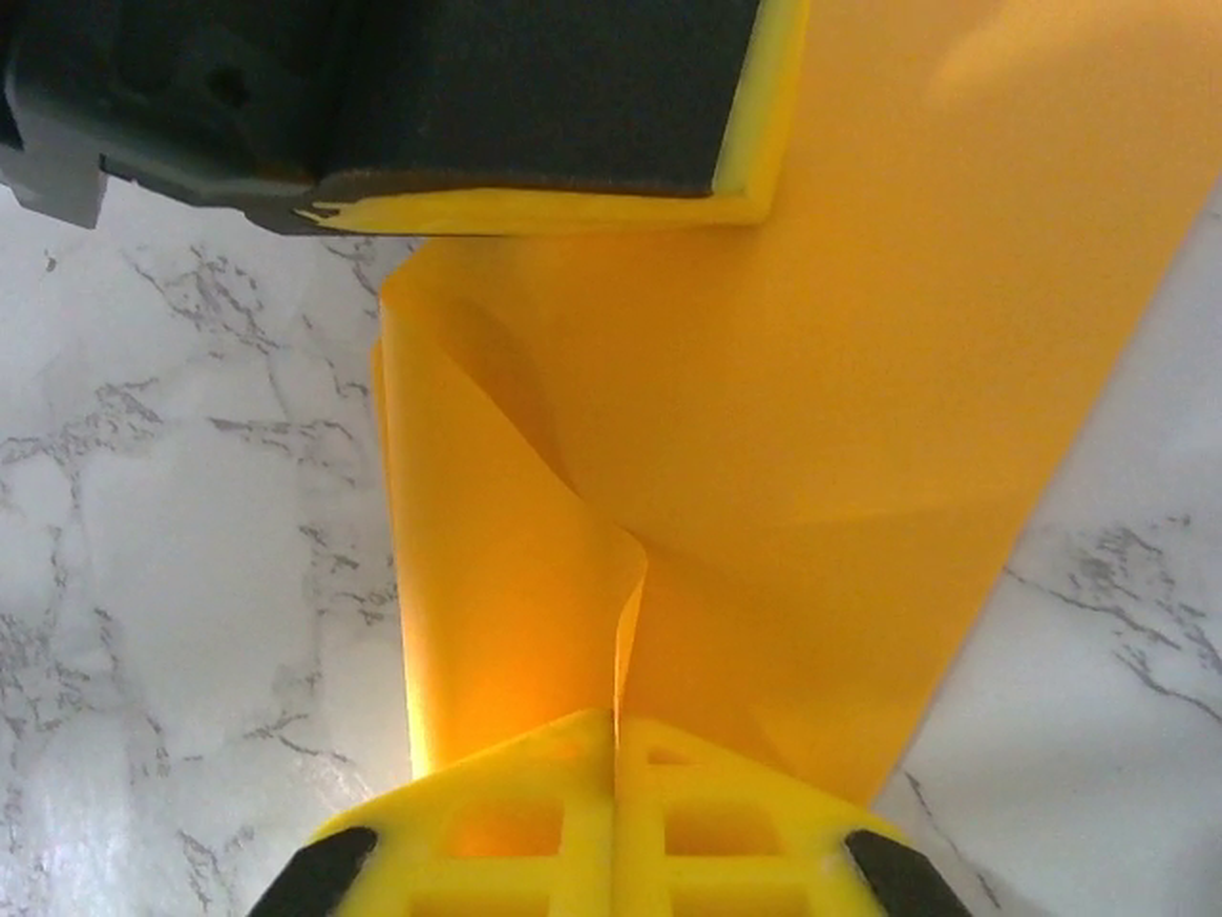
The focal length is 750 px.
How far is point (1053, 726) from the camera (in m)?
0.087
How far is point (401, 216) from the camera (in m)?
0.079
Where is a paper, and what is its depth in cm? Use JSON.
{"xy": [770, 447], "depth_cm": 10.2}
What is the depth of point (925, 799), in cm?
8.8
